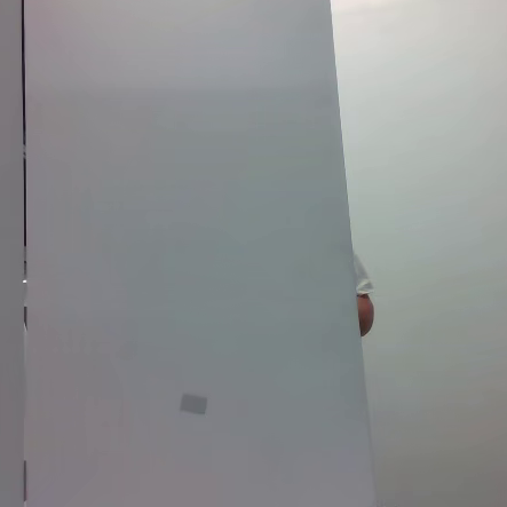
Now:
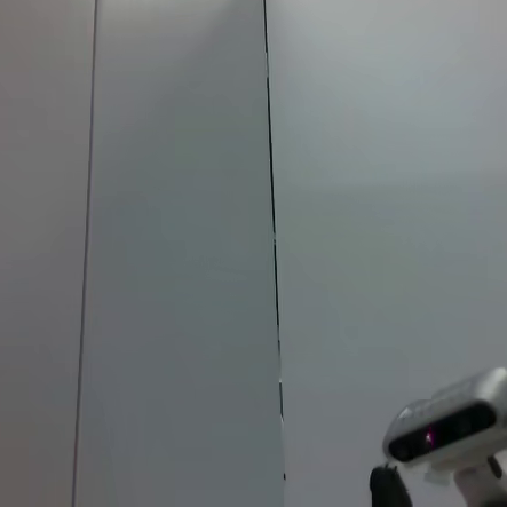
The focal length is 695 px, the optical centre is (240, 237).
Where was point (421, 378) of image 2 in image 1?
[184, 306]
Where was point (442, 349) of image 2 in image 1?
[207, 276]
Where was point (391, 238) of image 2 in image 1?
[160, 154]
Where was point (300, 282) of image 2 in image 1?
[53, 198]
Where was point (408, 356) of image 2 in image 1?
[171, 283]
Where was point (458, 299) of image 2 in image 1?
[226, 223]
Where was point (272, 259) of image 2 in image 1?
[20, 169]
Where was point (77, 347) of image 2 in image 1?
out of view
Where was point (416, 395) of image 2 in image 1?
[177, 324]
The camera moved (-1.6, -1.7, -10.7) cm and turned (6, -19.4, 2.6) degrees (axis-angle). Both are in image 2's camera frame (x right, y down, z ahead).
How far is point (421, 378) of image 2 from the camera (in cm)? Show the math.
Same point in image 1: (184, 306)
Lens distortion: small
Corrected for the turn = (184, 306) rotated by (-6, 19.4, -2.6) degrees = (430, 382)
Shift in x = 430 - 421 = 9 px, too small to triangulate
Depth ~ 89.5 cm
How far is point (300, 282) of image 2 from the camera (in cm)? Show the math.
Same point in image 1: (53, 198)
Lens distortion: small
Corrected for the turn = (53, 198) rotated by (-6, 19.4, -2.6) degrees = (293, 275)
Shift in x = 293 - 300 = -7 px, too small to triangulate
Depth ~ 98.8 cm
